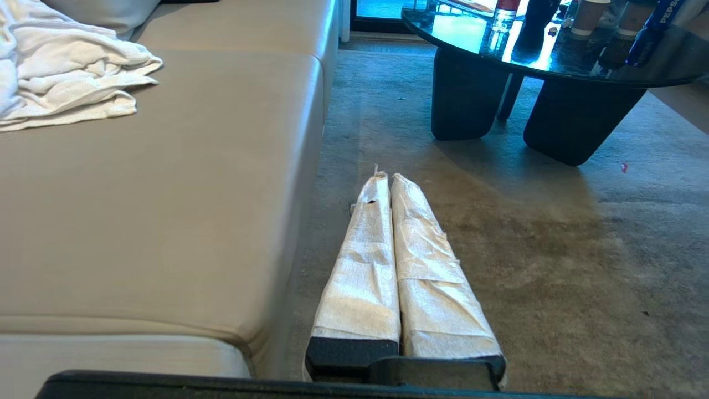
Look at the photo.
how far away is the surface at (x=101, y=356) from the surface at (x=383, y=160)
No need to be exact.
Somewhere around 106 cm.
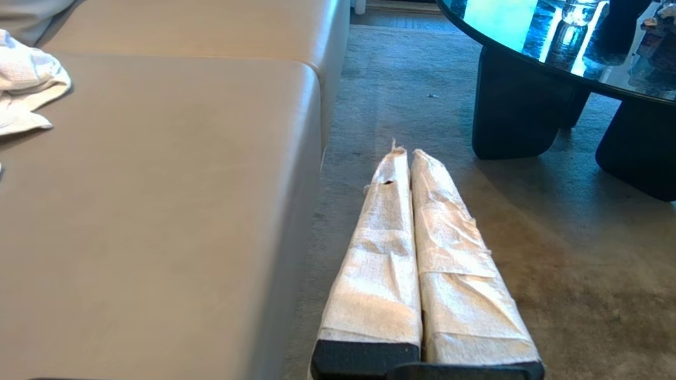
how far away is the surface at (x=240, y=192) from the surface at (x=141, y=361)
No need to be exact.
Somewhere around 20 cm.
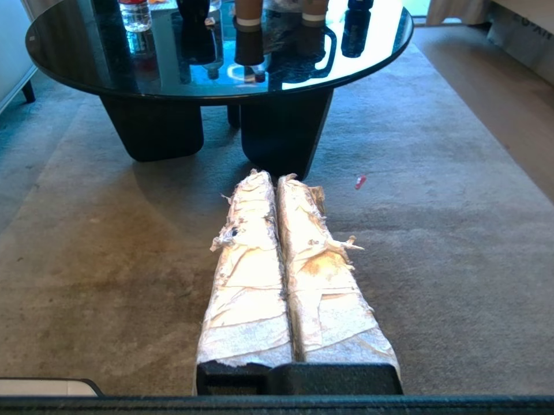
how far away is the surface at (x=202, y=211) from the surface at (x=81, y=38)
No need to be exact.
Somewhere around 51 cm.
